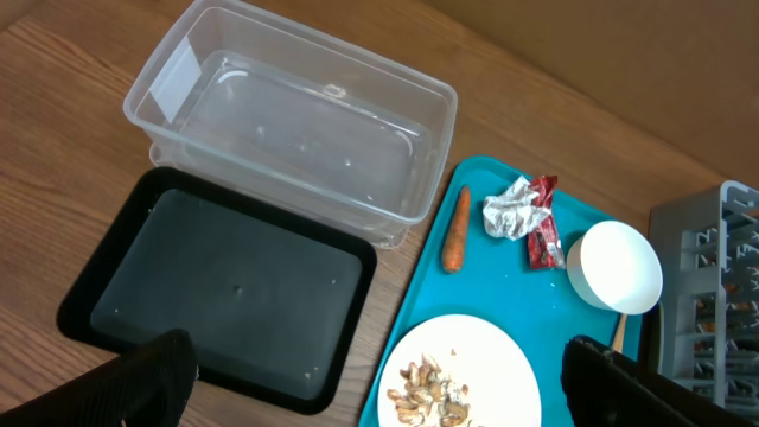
Please identify which of the black tray near (241, 273) and the teal tray near (525, 300) is closest to the gripper fingertips.
The black tray.

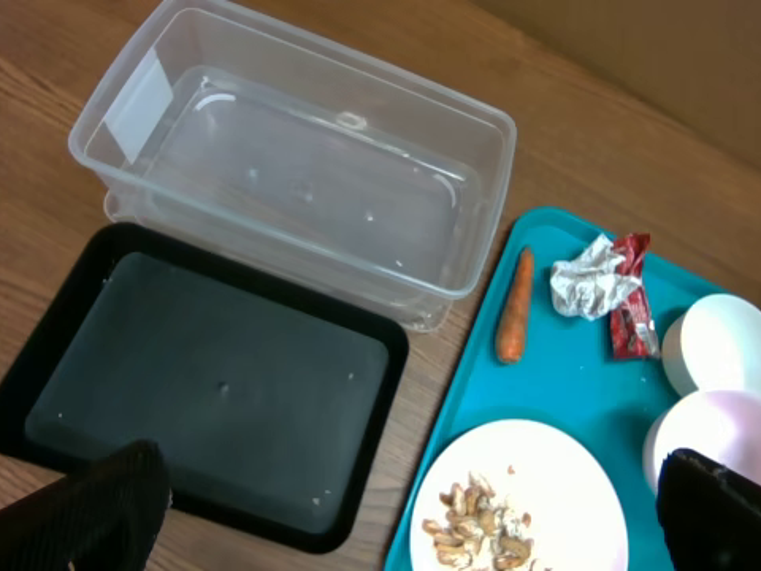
Please identify which of the teal tray near (598, 397) and the carrot is closest to the gripper fingertips.
The carrot.

